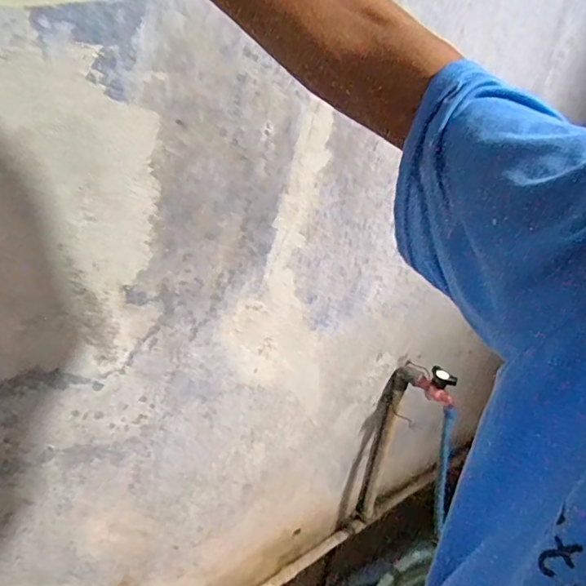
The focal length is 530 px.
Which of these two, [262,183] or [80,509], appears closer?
[262,183]

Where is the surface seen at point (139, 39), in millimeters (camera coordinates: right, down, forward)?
(-134, -220, 459)

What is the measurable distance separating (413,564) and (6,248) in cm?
115.6

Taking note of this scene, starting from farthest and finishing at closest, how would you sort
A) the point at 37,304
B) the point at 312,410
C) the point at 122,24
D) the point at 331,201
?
1. the point at 312,410
2. the point at 331,201
3. the point at 37,304
4. the point at 122,24

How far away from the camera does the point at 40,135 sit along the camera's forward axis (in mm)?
449

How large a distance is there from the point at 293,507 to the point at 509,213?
2.983 ft

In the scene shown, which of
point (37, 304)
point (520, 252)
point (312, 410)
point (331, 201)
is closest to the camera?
point (520, 252)

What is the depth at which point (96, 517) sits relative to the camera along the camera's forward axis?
72.9cm

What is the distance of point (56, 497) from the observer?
66.5cm

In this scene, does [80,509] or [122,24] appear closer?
[122,24]

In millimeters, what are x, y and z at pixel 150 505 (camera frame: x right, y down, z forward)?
(-212, 316, 785)

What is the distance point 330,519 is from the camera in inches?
46.76

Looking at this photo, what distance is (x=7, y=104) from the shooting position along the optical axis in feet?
1.393

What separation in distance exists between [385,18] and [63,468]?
1.986 ft

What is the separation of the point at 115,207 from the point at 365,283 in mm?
427

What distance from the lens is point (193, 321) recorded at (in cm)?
65.5

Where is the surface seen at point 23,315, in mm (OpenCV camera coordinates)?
(-266, 22, 521)

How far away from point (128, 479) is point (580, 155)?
0.675 meters

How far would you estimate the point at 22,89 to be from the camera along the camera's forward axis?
0.425 meters

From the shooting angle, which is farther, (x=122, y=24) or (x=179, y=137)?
(x=179, y=137)

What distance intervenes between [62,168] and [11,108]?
63mm

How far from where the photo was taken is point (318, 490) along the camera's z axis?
1082 millimetres

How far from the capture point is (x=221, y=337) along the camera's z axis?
0.698 metres
